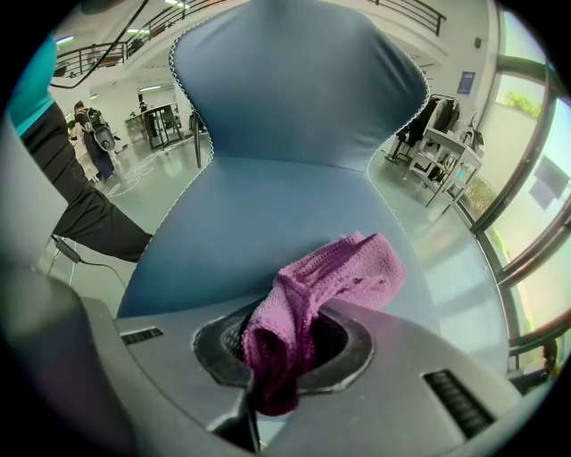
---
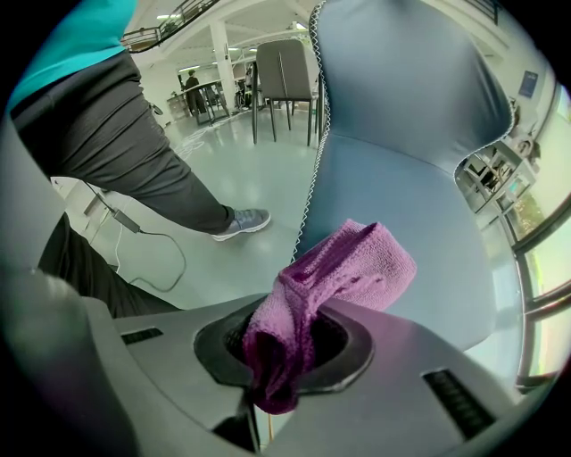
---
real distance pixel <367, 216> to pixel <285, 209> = 57.4 cm
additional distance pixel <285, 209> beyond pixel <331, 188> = 53.2 cm
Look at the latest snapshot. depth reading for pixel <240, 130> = 149.9 cm
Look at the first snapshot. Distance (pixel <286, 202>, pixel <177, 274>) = 17.4 cm
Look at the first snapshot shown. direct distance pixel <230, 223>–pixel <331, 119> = 26.3 cm
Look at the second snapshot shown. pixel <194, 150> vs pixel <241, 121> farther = Pixel <241, 121>
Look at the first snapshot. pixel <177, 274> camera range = 12.1 cm
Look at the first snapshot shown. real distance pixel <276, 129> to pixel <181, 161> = 173.2 cm
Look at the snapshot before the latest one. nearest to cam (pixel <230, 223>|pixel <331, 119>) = Pixel <230, 223>
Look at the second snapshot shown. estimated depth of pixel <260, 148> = 114.3 cm
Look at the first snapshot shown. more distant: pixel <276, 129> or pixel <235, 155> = Pixel <235, 155>
